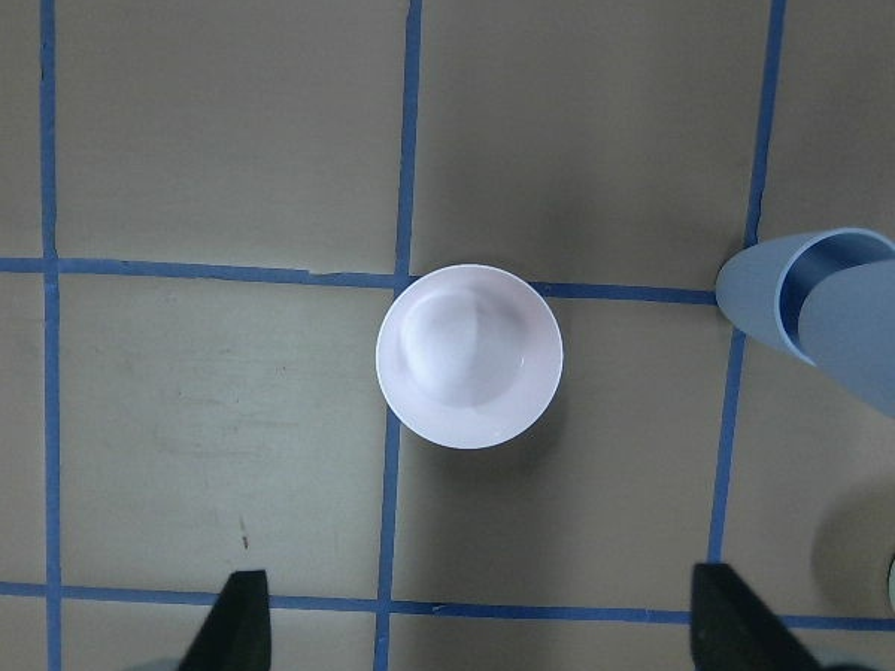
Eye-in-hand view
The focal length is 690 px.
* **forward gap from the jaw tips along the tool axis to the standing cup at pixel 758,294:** 25.3 centimetres
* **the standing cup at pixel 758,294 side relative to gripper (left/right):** Right
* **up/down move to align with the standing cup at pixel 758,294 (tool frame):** Up: 5.4 centimetres
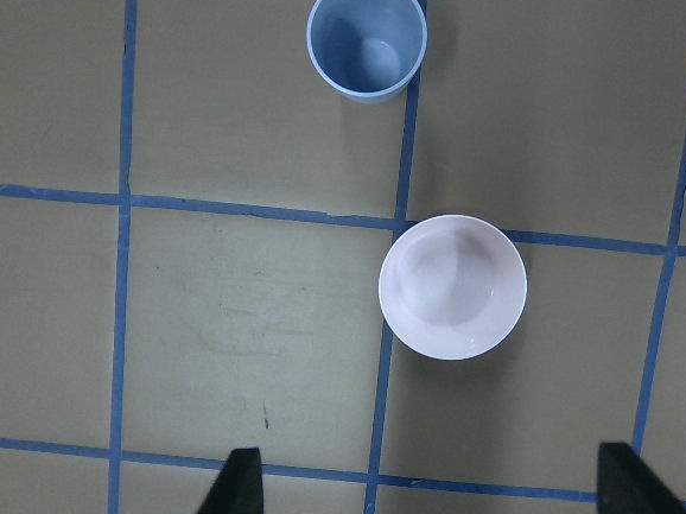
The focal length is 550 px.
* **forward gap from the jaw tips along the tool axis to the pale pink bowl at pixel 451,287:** 32.9 centimetres
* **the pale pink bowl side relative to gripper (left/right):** Right
